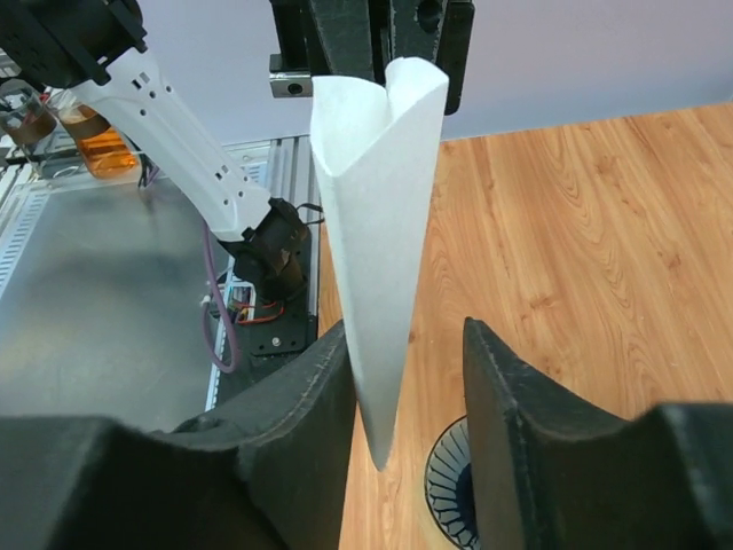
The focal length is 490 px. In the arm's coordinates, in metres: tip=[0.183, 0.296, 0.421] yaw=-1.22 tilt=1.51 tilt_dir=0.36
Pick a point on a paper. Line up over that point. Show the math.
Paper: at (378, 262)
Spot straight below the gripper: (426, 495)
Offset right in the image ~ 0.002 m
Offset up in the image ~ -0.007 m (measured in the arm's xy plane; from this camera angle, the point appears above the landing spot)
Image right, in the arm's axes = (cos(yaw), sin(yaw)) = (cos(-1.22), sin(-1.22)) = (0.344, -0.939)
Image up, in the arm's axes = (-sin(yaw), cos(yaw)) = (0.939, 0.344)
Move = offset right * image right + offset up * image up = 0.002 * (0.344, -0.939) + (-0.007) * (0.939, 0.344) = (-0.006, -0.004) m
New position = tip + move = (0.183, 0.296) + (-0.006, -0.004) = (0.177, 0.292) m
Distance to move = sqrt((-0.006)**2 + (-0.004)**2) = 0.007 m
Lined up before moving (within 0.02 m)? 0.007 < 0.02, so yes
